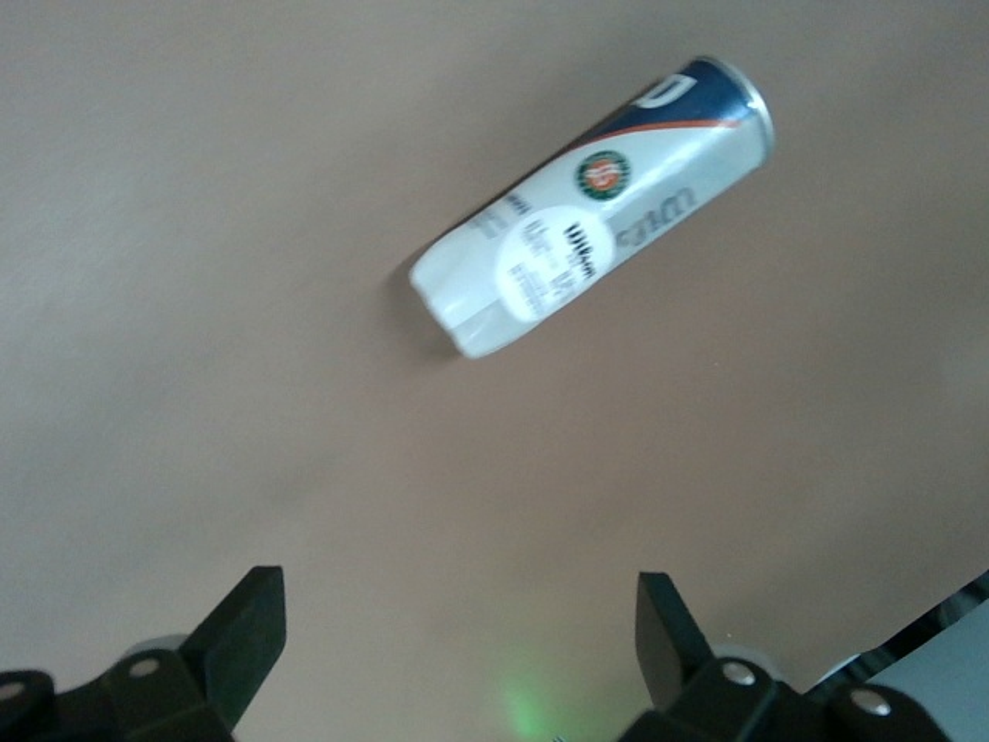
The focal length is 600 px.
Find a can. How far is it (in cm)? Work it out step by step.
Pixel: (688, 138)
Opposite edges: (435, 319), (754, 90)
Size in pixels = sqrt((754 - 435)^2 + (319 - 90)^2) = 393 px
True size: about 21.1 cm
Depth = focal length * true size / size in pixels = 600 * 21.1 / 393 = 32.2 cm
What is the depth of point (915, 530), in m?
0.642
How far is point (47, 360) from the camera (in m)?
0.346
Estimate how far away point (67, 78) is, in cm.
29.7
